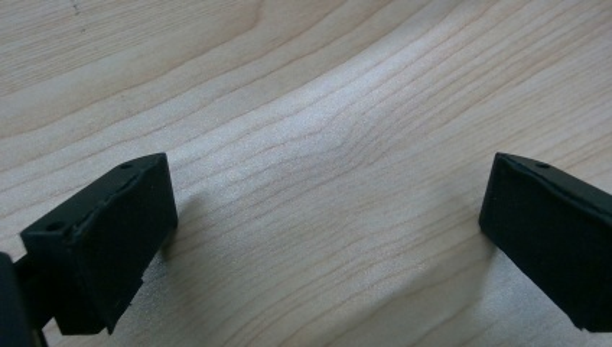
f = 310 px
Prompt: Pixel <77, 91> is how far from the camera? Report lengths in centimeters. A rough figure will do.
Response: 12cm from the camera.

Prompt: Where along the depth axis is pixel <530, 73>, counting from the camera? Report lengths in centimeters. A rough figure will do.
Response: Depth: 12cm.

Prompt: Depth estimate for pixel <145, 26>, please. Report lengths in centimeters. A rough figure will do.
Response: Estimated at 13cm.

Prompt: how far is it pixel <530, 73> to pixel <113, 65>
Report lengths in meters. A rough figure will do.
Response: Best guess: 0.16m.

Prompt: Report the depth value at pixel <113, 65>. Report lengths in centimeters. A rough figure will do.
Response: Somewhere near 12cm.

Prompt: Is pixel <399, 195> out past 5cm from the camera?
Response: Yes.

